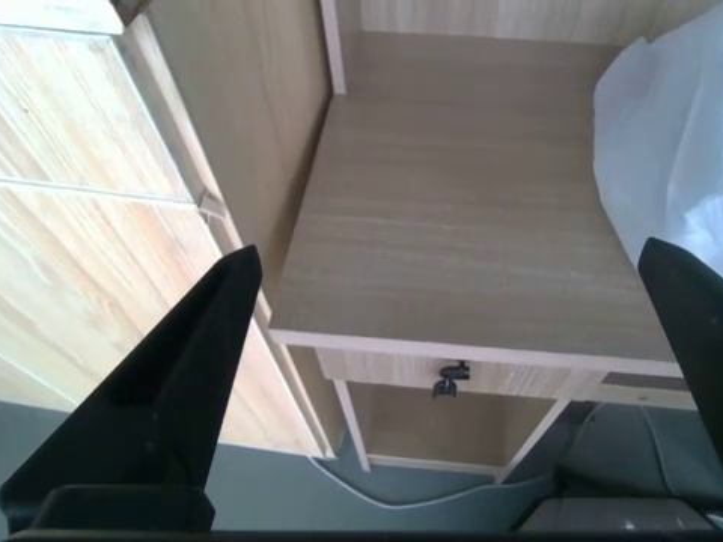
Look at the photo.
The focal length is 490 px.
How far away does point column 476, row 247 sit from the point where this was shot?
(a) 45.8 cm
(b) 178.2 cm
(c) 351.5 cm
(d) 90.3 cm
(a)
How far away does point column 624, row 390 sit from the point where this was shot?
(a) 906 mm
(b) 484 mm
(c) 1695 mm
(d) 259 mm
(b)
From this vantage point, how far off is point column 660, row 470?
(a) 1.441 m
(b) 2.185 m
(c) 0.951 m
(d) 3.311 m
(c)
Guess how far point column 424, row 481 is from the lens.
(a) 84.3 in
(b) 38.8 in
(b)
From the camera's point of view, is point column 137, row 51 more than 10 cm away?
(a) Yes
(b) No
(a)
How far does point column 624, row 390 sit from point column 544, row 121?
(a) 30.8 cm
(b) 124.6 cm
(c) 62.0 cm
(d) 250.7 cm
(a)
